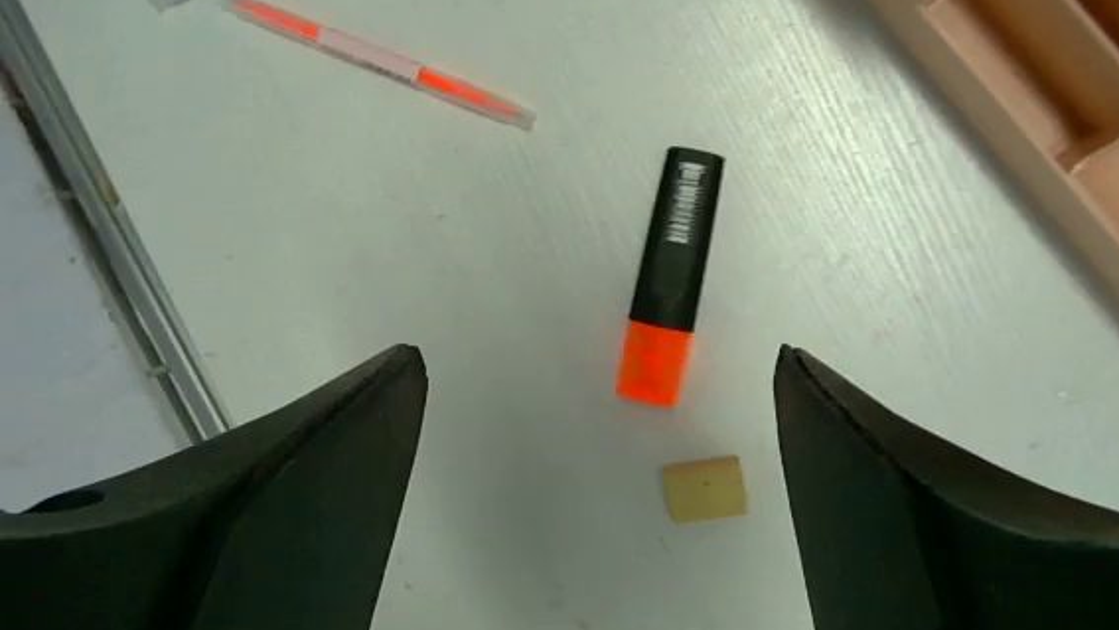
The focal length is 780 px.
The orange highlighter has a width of 2.6 centimetres.
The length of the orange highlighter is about 10.4 centimetres.
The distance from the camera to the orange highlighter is 31.3 centimetres.
